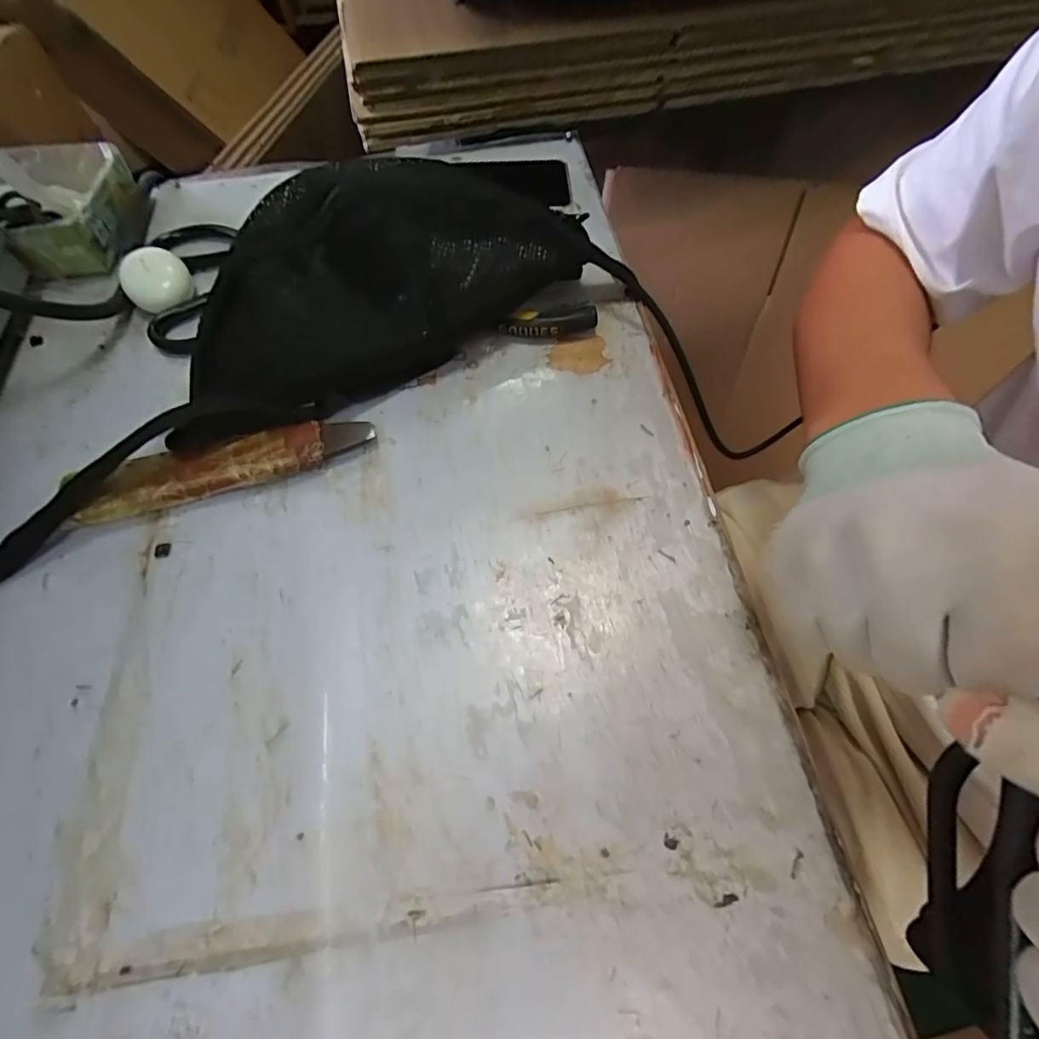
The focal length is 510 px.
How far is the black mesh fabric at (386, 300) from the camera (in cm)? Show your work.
Edges: (189, 398), (559, 212)
Physical size parallel to the image plane ~ 27.6 cm
Apparent size = sqrt((559 - 189)**2 + (398 - 212)**2) = 414 px
Distance = focal length * physical size / apparent size = 510 * 27.6 / 414 = 34.0 cm
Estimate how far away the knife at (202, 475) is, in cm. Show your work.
Edges: (73, 515), (374, 439)
Physical size parallel to the image plane ~ 19.3 cm
Apparent size = sqrt((374 - 73)**2 + (515 - 439)**2) = 310 px
Distance = focal length * physical size / apparent size = 510 * 19.3 / 310 = 31.8 cm
